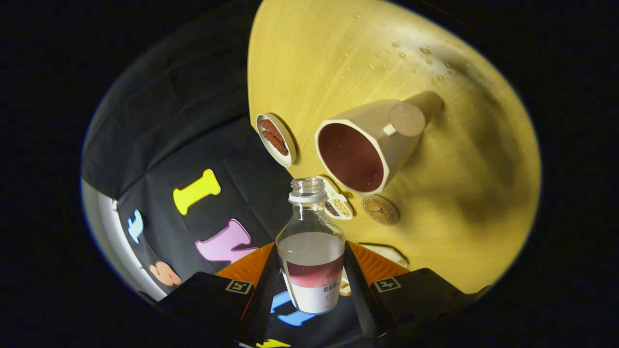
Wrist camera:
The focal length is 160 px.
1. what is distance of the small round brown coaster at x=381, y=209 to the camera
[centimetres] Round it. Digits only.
31
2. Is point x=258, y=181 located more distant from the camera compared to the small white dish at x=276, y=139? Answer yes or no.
yes
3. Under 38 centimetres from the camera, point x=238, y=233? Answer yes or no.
no
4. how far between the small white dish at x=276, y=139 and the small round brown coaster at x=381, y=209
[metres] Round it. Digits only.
0.39
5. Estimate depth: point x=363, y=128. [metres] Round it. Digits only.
0.10
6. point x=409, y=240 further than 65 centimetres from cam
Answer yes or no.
no
